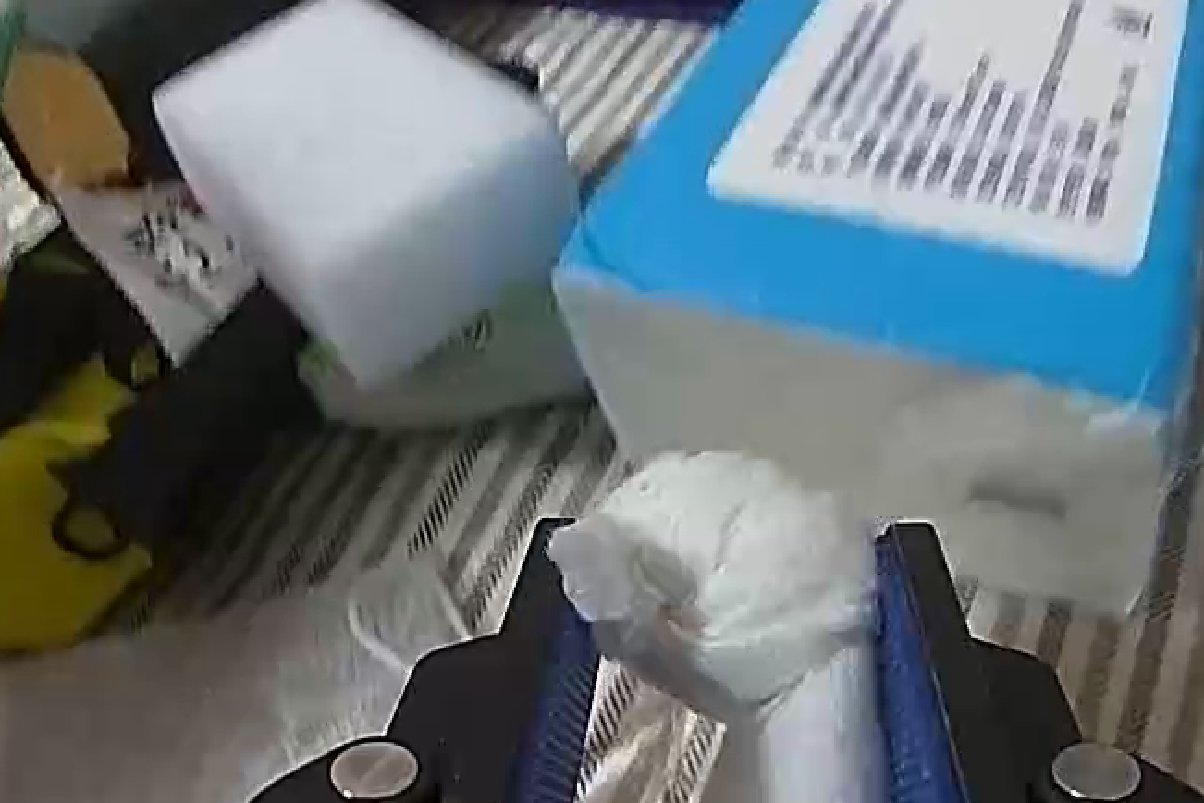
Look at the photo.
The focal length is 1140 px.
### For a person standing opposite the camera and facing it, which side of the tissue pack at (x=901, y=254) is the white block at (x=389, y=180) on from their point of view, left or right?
right

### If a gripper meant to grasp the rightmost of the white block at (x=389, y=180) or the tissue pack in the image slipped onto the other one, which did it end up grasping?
the white block

